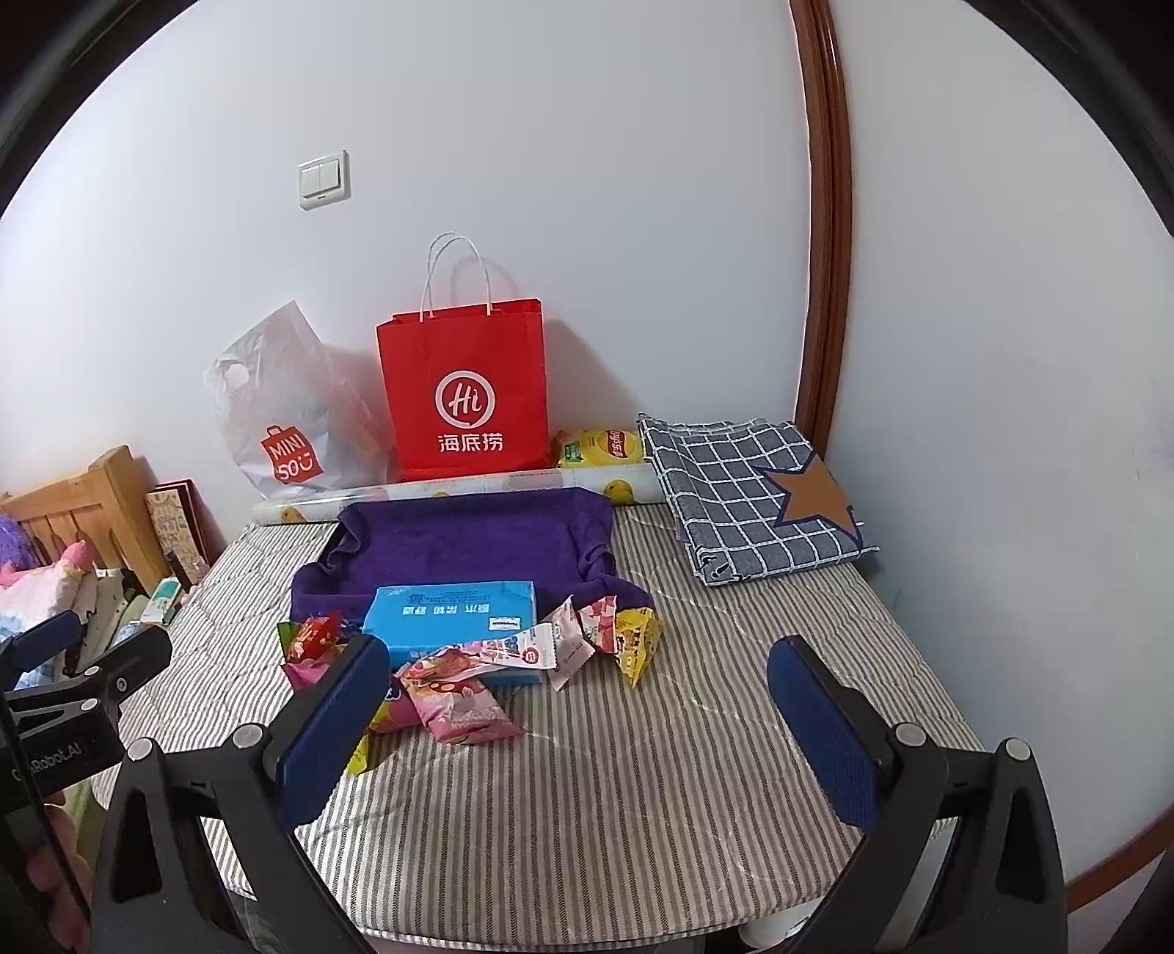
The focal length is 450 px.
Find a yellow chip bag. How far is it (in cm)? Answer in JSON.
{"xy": [637, 627], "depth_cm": 37.2}
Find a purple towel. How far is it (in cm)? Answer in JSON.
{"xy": [552, 538], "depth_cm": 56.4}
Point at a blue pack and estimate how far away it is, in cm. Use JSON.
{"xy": [417, 621], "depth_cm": 36.1}
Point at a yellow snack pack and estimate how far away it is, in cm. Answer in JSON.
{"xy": [577, 448], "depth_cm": 69.0}
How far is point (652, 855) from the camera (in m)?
0.240
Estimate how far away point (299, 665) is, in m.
0.293
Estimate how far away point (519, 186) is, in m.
0.531
